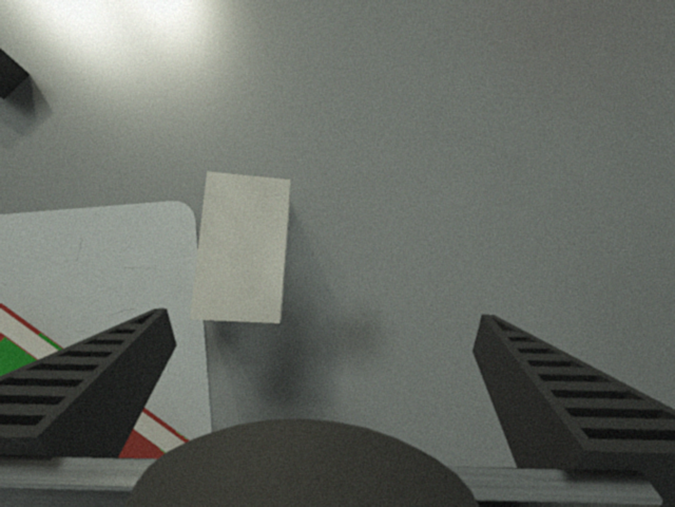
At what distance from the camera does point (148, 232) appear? The camera sees point (148, 232) at a depth of 19.5 centimetres.
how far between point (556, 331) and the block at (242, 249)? Between point (556, 331) and the block at (242, 249), the distance is 20.9 centimetres.
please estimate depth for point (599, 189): The photo places point (599, 189) at a depth of 24.5 centimetres.
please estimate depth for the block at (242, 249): The depth of the block at (242, 249) is 16.6 centimetres.
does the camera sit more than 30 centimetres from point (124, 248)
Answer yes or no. no
